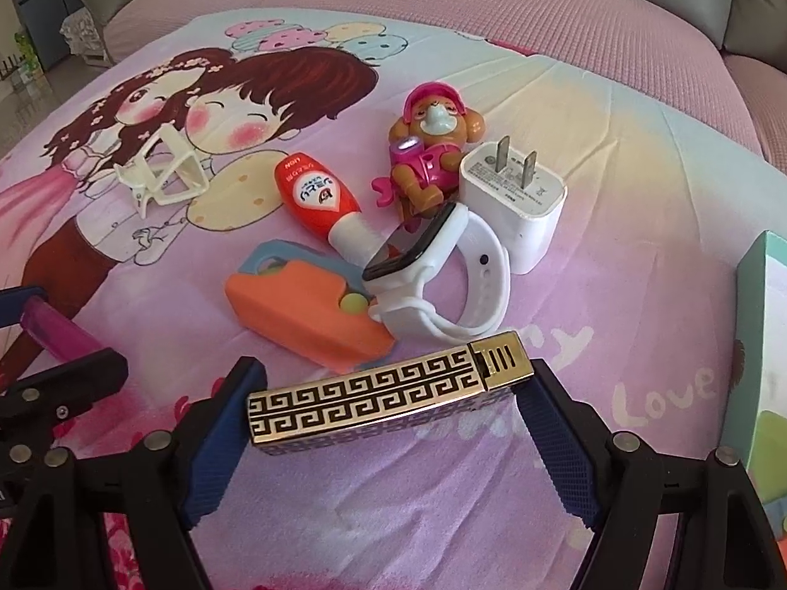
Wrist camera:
If the orange block seen at (x=291, y=305) is towed to the right on screen, is it being pulled toward the gold lighter?
Yes

After trading the spots of the gold lighter and the orange block seen at (x=291, y=305), which way would the gold lighter have moved in the picture, right or left?
Left

